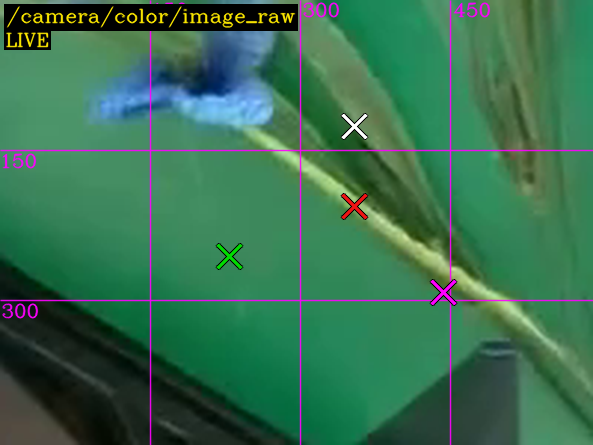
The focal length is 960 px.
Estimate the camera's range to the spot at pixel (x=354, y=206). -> Around 196 mm.
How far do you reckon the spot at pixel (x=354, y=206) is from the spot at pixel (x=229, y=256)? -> Around 28 mm.
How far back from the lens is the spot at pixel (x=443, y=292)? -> Around 204 mm.
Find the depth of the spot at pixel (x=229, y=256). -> Around 205 mm.
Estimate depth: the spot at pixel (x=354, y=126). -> Around 192 mm.
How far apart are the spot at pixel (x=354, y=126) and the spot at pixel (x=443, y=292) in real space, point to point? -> Around 41 mm.
